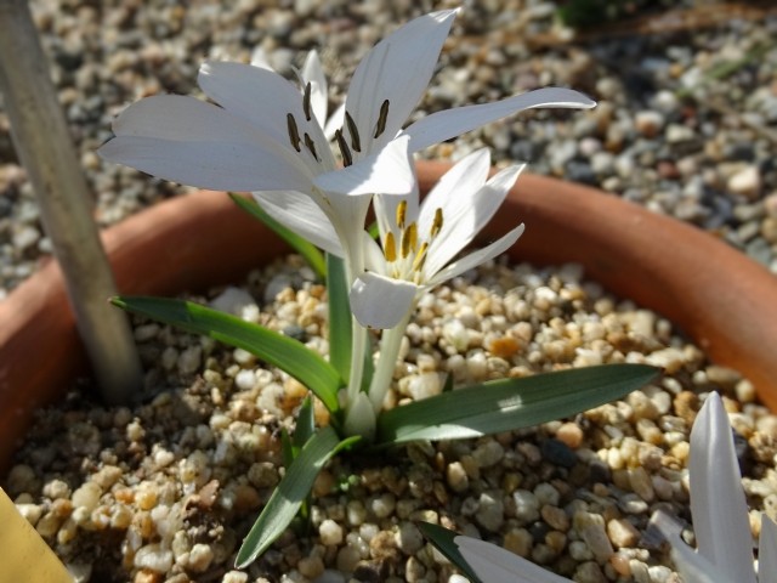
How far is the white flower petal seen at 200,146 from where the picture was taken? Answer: 0.158 m
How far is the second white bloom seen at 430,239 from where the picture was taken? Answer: 0.180 m
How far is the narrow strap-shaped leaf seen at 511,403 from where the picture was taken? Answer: 0.185 m
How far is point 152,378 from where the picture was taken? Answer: 0.214 m
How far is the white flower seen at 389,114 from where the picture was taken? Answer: 0.168 m
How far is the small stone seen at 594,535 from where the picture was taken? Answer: 0.189 m
